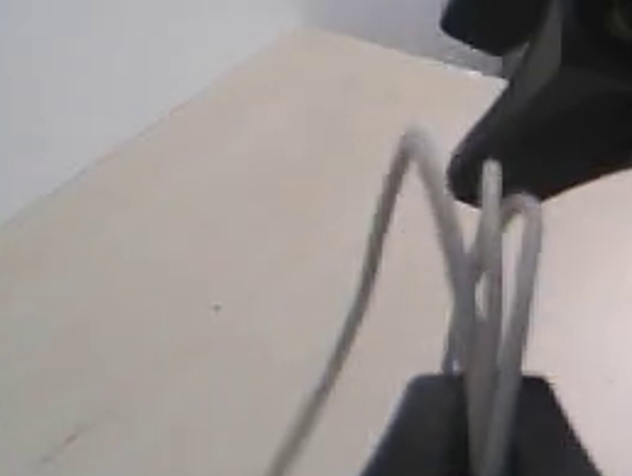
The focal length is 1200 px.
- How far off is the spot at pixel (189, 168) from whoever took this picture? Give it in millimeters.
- About 790 millimeters.
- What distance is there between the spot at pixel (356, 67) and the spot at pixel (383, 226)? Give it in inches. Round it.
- Estimated: 10 inches.
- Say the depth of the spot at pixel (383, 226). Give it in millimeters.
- It's roughly 714 millimeters from the lens.
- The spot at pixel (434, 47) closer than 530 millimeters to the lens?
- no
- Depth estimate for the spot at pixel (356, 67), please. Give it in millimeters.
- It's about 922 millimeters away.
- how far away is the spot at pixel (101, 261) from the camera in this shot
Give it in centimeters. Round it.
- 70 centimeters from the camera.
